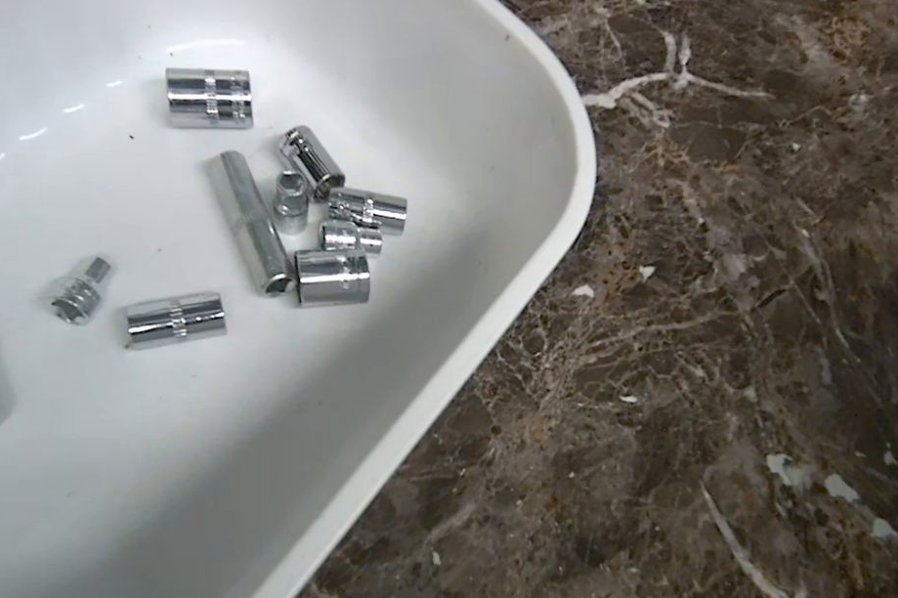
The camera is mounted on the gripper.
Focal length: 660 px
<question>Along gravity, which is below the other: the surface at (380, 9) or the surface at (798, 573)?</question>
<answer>the surface at (798, 573)</answer>
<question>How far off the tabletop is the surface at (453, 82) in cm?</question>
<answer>roughly 4.6 cm</answer>
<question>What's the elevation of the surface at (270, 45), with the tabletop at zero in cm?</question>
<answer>roughly 1.5 cm</answer>
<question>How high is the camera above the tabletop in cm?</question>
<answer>roughly 19.1 cm</answer>
